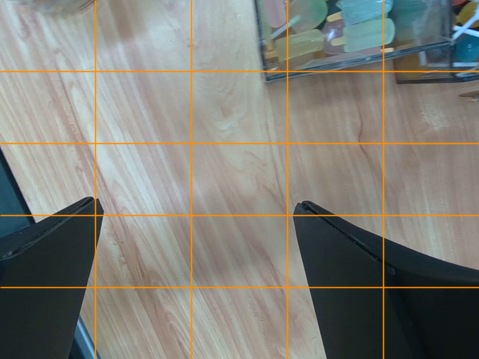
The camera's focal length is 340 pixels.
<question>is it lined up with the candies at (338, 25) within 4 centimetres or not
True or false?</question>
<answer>False</answer>
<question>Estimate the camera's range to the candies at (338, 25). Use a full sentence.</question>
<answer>The distance from the camera to the candies at (338, 25) comes out to 19.5 centimetres.</answer>
